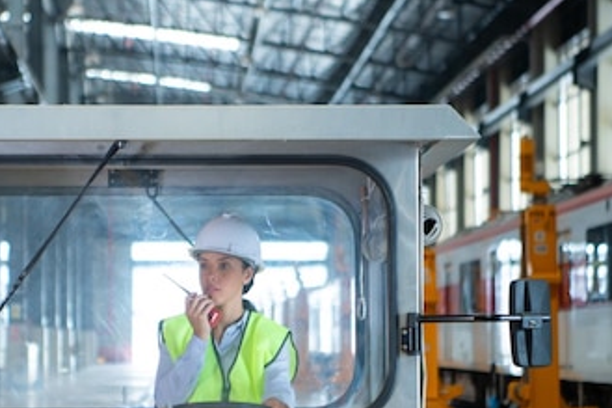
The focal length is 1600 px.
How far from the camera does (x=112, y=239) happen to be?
4511 mm

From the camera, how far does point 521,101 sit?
33.1m

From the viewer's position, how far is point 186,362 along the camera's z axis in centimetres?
451

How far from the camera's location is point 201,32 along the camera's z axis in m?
37.8

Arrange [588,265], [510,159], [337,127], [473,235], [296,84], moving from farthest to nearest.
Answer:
[296,84] → [510,159] → [473,235] → [588,265] → [337,127]

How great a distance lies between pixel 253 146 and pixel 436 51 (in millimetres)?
33634

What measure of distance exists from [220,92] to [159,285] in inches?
1579

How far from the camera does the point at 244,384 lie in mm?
4557

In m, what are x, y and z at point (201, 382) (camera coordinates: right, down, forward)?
(-0.30, 0.51, 4.52)

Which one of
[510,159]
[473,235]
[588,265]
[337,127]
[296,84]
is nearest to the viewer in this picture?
[337,127]

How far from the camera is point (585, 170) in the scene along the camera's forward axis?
30570 mm

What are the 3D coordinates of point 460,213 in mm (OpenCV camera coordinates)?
(4013, 248, 41895)

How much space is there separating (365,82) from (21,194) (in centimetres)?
3657

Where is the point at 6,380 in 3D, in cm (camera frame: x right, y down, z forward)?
(-85, 50, 446)

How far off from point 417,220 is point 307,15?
30.2 m

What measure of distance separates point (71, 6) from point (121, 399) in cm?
3471

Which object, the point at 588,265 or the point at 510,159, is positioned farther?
the point at 510,159

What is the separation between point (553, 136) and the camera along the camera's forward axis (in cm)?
3240

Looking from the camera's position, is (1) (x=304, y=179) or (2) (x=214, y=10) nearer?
(1) (x=304, y=179)

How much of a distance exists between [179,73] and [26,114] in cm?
3982

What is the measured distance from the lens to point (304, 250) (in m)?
4.58

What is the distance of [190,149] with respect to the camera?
14.7 ft

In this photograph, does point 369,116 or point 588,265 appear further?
point 588,265
